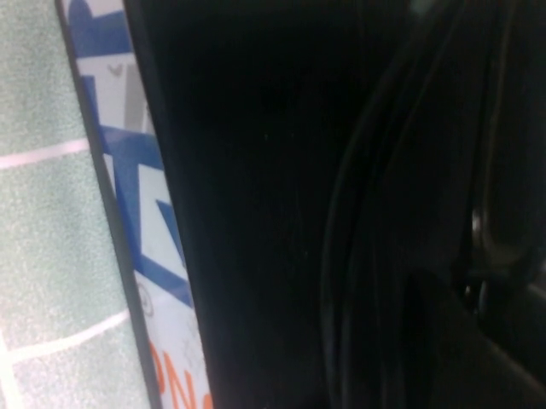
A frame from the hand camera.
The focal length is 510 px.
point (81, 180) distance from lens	0.125m.
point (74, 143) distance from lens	0.122m.
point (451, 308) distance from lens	0.095m.
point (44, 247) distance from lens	0.122m.
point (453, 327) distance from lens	0.088m.
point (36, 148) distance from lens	0.118m.
